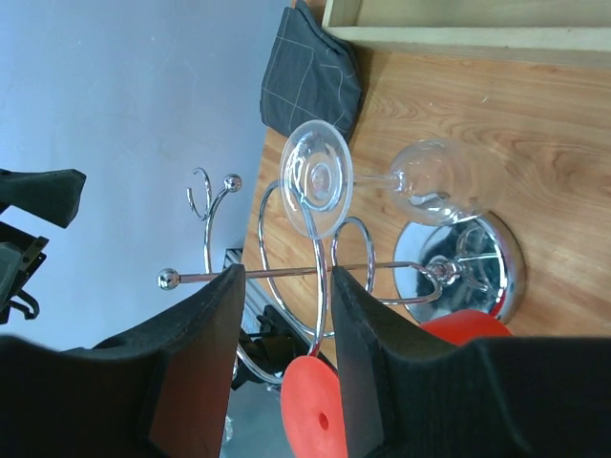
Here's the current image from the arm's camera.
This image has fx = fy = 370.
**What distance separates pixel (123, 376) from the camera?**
Depth: 1.9 inches.

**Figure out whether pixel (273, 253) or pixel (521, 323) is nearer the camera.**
That would be pixel (521, 323).

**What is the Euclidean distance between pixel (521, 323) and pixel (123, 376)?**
Best guess: 15.2 inches.

